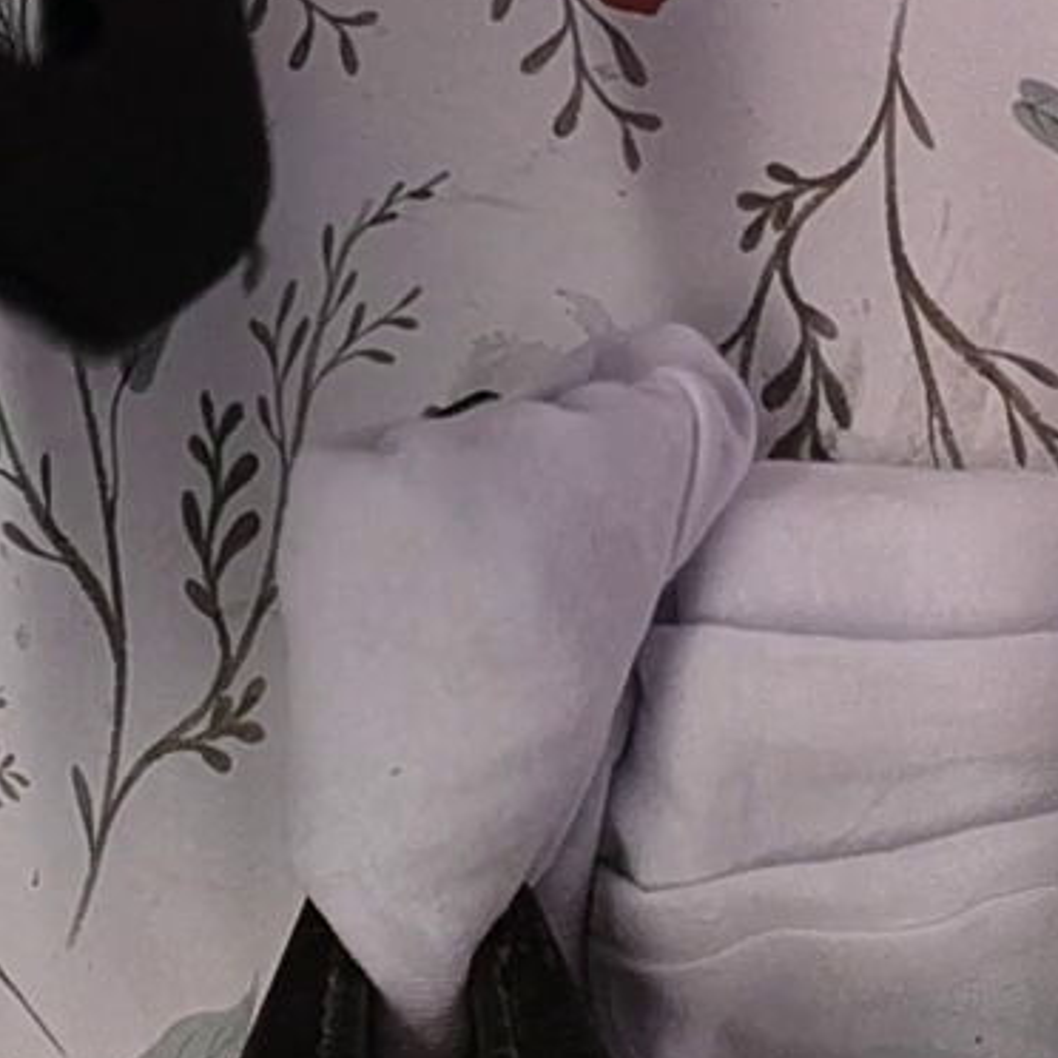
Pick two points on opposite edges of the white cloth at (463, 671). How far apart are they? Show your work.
Real size ~ 3.0 cm
Edges: (286, 606), (614, 727)
Size in the image = sqrt((614 - 286)**2 + (727 - 606)**2) = 350 px
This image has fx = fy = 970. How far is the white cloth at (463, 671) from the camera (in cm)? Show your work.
Depth = focal length * real size / size in the image = 970 * 3.0 / 350 = 8.3 cm
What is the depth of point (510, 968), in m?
0.07
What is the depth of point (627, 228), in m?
0.12
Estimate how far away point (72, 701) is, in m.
0.12
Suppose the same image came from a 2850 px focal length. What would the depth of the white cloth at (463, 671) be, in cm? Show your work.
Depth = focal length * real size / size in the image = 2850 * 3.0 / 350 = 24.4 cm
